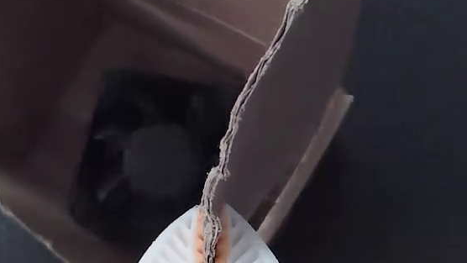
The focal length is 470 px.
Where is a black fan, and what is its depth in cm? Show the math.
Pixel: (160, 126)
Edge pixels: (129, 241), (172, 79)
Apparent span = sqrt((172 - 129)**2 + (241 - 79)**2) = 168 px
Actual span ~ 9.8 cm
Depth = focal length * actual span / apparent span = 470 * 9.8 / 168 = 27.4 cm
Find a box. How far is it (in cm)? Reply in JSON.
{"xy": [42, 11], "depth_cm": 24.3}
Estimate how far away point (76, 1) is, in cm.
26.1
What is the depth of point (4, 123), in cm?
26.8
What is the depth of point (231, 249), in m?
0.124
